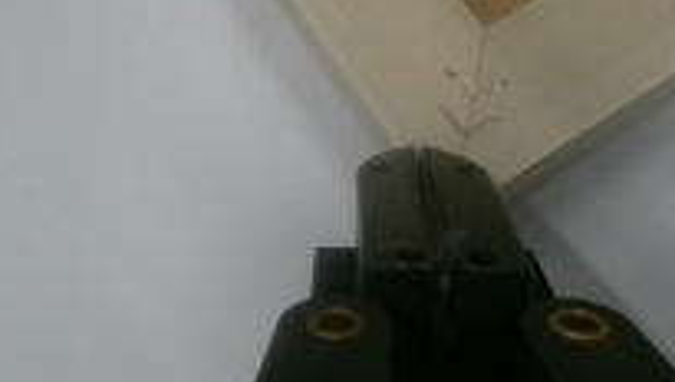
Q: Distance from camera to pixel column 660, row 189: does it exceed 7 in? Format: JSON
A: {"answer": false}
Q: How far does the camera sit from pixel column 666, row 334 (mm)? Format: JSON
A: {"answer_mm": 135}
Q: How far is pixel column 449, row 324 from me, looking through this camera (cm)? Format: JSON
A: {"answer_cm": 8.0}
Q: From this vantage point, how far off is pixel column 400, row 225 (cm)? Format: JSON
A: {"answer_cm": 8.9}
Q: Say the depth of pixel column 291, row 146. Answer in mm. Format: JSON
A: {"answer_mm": 159}
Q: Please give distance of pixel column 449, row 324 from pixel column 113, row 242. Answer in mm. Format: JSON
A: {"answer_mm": 99}
